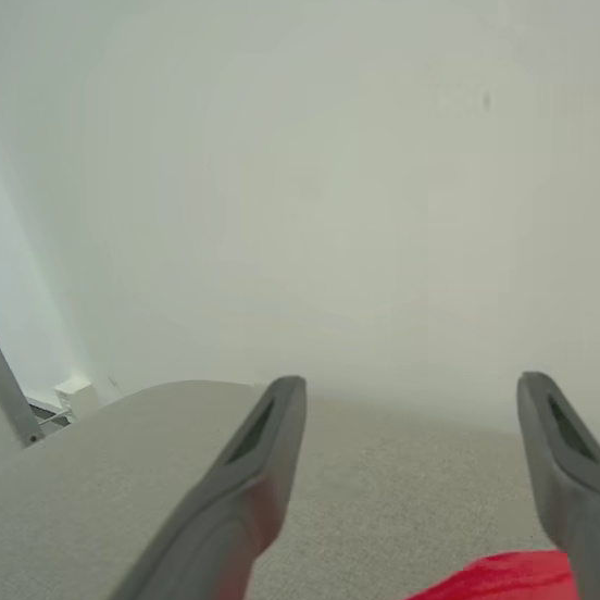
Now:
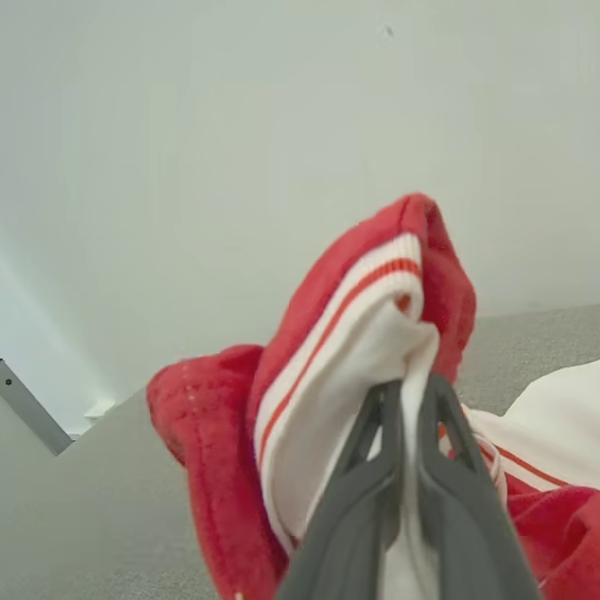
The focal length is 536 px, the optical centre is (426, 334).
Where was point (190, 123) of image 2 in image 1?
[238, 136]
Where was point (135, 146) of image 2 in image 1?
[174, 142]
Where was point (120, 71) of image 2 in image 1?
[178, 63]
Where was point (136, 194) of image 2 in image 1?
[163, 189]
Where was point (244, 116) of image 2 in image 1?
[296, 146]
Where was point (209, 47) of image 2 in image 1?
[278, 66]
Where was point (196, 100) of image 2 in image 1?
[250, 115]
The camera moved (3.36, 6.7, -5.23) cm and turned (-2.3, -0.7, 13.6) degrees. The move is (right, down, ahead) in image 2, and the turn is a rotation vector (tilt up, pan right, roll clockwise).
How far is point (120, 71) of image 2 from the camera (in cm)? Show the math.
Match in image 1: (178, 63)
Lens distortion: too large to triangulate
Depth by eye ~ 66.5 cm
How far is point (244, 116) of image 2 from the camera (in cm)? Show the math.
Match in image 1: (296, 146)
Lens distortion: small
With the camera's turn undone = (296, 146) rotated by (2.3, 0.7, -13.6) degrees = (258, 158)
Disparity in y = 158 - 116 = 42 px
Pixels from centre = 158 - 334 = -176 px
Depth = (focal length * move down - pixels from centre * move ahead) / disparity = (536 * 6.7 - (-176) * (-5.23)) / 42 = (3591.2 - 920.48) / 42 = 2670.72 / 42 = 63.6 cm
